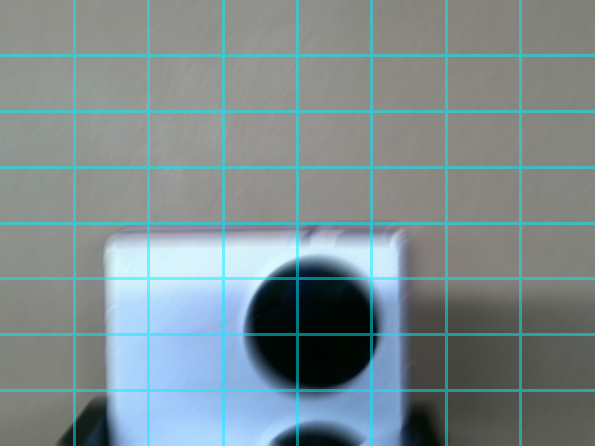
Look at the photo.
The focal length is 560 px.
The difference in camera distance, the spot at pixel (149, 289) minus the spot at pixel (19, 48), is -2.5 centimetres.
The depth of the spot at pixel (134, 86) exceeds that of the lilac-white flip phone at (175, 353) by 2.3 centimetres.
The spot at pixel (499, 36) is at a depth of 15.4 centimetres.
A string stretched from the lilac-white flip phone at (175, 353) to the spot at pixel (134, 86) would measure 7.6 centimetres.
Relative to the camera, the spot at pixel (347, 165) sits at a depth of 15.5 centimetres.
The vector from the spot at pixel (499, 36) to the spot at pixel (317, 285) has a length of 8.6 centimetres.
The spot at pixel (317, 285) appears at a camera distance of 13.3 centimetres.
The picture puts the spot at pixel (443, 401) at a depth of 15.2 centimetres.
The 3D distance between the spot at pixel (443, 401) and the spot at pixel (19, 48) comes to 15.6 centimetres.
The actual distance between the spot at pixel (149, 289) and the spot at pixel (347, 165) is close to 6.2 centimetres.
